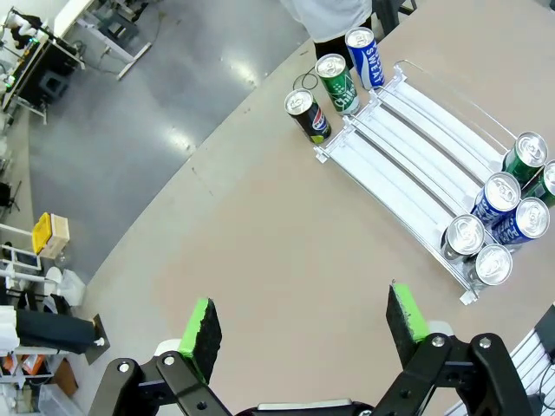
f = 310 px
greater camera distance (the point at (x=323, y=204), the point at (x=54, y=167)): The point at (x=54, y=167).
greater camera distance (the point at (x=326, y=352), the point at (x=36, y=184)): The point at (x=36, y=184).
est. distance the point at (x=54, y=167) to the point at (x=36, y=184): 47 centimetres.
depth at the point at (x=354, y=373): 47 centimetres.
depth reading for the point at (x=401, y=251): 49 centimetres.
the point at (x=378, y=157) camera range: 53 centimetres.
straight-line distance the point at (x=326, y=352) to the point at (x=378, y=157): 35 centimetres.
